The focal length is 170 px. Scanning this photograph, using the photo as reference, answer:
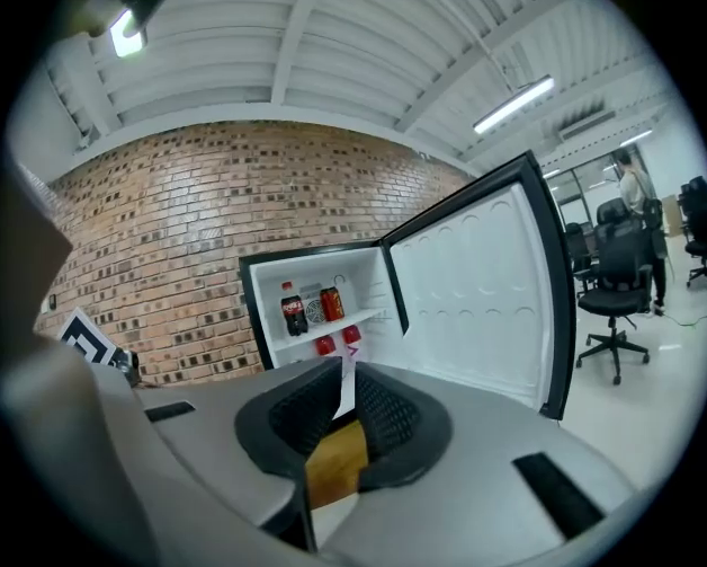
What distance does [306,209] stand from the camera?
3.232 feet

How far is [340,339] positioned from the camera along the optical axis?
62.4 cm

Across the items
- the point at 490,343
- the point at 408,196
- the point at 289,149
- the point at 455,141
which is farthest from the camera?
the point at 455,141

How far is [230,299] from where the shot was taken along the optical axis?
0.746 metres

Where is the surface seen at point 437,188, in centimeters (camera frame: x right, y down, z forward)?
(99.0, -109.9, 172.0)

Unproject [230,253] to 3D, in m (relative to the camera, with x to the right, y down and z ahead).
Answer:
(-0.643, -0.153, 0.766)

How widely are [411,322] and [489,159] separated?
413.8 centimetres

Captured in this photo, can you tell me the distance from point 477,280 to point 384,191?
1277 mm

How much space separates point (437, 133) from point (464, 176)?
2.719 ft

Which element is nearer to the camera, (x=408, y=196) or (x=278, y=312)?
(x=278, y=312)

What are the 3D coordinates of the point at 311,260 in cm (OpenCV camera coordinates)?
(-11.2, -6.0, 44.3)

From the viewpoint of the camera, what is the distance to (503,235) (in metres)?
0.225

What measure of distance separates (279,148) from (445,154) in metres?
2.426

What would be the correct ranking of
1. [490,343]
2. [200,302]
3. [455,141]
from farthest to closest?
[455,141] → [200,302] → [490,343]

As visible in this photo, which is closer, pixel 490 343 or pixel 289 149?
pixel 490 343

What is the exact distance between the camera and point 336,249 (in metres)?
0.461

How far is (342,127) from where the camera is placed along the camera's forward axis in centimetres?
120.4

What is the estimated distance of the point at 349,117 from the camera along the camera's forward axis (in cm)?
125.8

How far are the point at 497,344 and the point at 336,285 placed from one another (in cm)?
54.5

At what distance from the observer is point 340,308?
1.849 ft

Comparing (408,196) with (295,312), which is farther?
(408,196)

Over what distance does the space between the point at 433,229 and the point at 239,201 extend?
3.315 feet

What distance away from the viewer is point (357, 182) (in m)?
1.192
